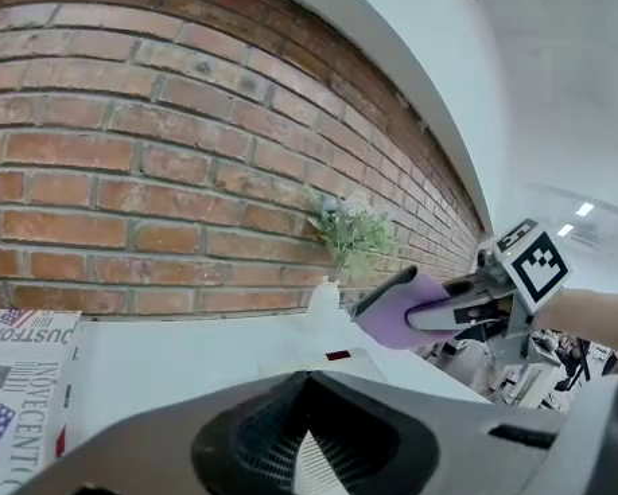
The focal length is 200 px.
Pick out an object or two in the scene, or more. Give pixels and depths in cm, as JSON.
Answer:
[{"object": "cloth", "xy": [397, 312], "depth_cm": 23.9}, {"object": "phone", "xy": [337, 354], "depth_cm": 24.3}]

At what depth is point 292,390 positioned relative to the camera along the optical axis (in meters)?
0.078

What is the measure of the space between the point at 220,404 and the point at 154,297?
338 millimetres

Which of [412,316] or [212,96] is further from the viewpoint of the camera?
[212,96]

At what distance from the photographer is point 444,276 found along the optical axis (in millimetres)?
1268

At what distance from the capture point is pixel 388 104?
1.759ft

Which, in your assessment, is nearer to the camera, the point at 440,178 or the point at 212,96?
the point at 212,96

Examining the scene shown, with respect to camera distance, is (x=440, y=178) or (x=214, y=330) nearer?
(x=214, y=330)

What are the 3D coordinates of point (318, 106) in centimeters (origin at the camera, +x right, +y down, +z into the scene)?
(2.2, -31.1, 41.0)

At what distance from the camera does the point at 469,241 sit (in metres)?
1.504

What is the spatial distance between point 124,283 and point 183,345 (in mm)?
146

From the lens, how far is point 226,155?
1.081 ft

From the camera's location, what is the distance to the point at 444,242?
1.087 meters

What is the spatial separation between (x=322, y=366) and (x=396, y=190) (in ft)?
2.019

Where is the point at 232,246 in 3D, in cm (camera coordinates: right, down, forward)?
(-14.5, -0.3, 37.2)

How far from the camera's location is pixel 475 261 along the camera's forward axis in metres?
1.909

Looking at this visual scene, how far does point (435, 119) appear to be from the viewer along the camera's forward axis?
57.3 centimetres

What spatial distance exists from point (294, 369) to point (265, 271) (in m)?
0.252
